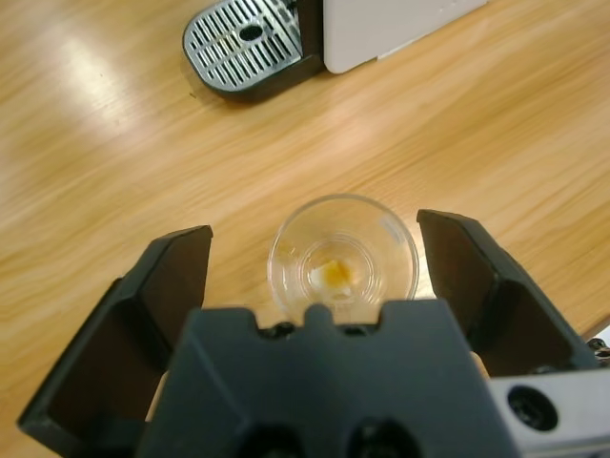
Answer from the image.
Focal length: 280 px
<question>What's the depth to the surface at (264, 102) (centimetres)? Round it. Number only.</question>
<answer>24</answer>
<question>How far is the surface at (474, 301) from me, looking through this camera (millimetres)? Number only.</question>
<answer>83</answer>
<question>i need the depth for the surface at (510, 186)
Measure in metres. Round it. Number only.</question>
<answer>0.22</answer>
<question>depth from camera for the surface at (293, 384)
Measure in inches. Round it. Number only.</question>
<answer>2</answer>
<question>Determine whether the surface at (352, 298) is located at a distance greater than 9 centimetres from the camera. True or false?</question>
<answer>True.</answer>
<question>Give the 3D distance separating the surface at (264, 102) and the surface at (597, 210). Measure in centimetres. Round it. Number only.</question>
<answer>28</answer>
